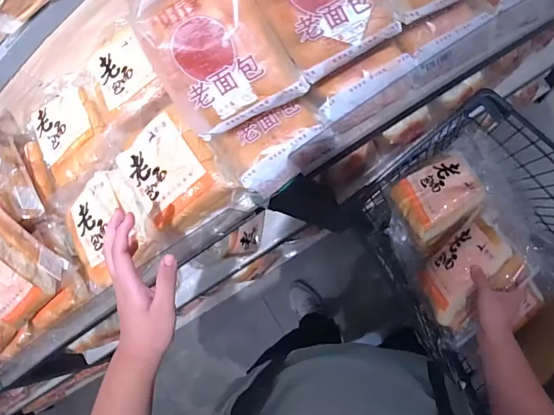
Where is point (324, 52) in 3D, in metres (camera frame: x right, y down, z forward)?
(0.052, -0.174, 0.443)

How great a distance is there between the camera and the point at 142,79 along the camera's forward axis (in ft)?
2.160

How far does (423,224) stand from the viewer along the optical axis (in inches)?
30.71

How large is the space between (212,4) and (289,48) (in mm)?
101

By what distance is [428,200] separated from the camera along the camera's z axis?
0.784 meters

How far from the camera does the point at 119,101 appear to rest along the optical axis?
66.6 centimetres

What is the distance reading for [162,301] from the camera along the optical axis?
0.425m

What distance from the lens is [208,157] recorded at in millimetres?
600

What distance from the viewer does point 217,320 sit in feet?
5.276

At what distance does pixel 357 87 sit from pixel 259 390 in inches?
15.30

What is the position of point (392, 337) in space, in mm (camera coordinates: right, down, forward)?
(397, 451, 1360)

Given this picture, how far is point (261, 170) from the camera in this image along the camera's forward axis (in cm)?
55.1

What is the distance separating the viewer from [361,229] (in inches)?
28.15

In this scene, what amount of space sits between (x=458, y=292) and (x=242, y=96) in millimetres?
478

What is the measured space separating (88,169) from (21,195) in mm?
141

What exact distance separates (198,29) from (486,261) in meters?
0.548

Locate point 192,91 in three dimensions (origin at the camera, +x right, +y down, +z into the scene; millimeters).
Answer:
(-98, -133, 463)

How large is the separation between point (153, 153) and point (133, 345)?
0.300 metres
